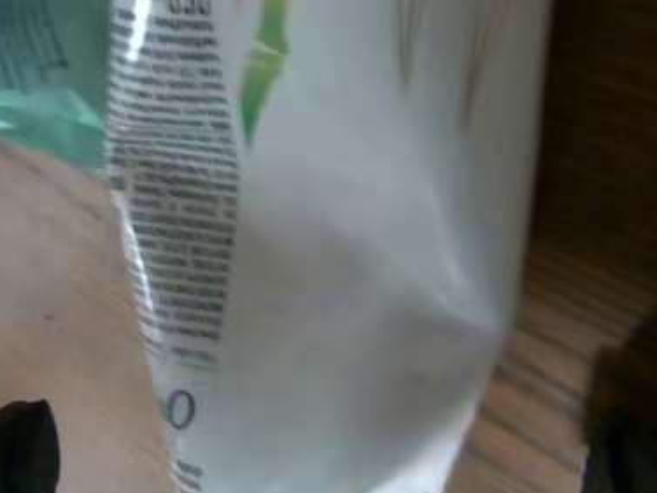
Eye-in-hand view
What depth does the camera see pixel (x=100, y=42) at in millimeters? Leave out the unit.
110
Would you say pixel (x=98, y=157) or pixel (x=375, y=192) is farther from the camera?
pixel (x=98, y=157)
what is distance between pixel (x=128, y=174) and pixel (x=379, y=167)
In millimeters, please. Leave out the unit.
33
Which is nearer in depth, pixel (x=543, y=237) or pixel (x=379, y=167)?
pixel (x=379, y=167)
